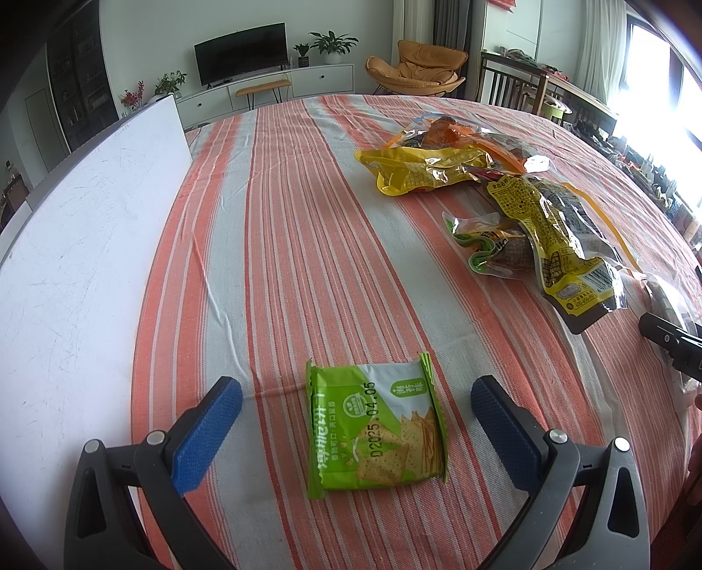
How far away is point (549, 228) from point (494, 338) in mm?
82

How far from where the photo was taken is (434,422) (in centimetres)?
9.5

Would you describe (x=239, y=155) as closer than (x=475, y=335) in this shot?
No

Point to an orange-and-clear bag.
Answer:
(456, 133)

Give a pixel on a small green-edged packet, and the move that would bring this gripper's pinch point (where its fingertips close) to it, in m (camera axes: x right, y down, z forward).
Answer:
(487, 245), offset (0.073, -0.066, 0.003)

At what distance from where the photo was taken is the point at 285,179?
21.1 centimetres

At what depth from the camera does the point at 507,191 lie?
0.164 metres

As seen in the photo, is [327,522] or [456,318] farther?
[456,318]

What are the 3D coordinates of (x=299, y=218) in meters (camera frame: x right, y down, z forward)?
(-0.039, -0.058, 0.178)

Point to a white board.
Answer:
[74, 245]

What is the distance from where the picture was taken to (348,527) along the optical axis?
0.253 feet

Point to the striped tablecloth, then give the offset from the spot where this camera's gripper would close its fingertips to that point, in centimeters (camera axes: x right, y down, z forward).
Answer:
(281, 210), offset (-5.4, -10.1, 5.3)

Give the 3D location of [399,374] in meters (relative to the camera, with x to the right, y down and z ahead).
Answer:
(0.018, 0.029, 0.106)

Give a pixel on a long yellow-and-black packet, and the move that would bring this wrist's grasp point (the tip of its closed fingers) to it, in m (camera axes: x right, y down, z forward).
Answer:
[553, 236], offset (0.119, -0.074, -0.004)

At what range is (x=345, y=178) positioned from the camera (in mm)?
208

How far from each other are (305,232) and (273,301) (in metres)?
0.055

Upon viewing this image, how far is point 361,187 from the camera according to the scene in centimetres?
20.0

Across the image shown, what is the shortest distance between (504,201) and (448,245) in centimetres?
6.0

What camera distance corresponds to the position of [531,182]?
0.185 metres

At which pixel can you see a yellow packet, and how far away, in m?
(421, 173), 0.180 m

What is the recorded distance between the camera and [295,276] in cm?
14.8

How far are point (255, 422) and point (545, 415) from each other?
0.441ft

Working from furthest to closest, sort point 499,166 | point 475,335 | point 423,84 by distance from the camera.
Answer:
point 423,84, point 499,166, point 475,335
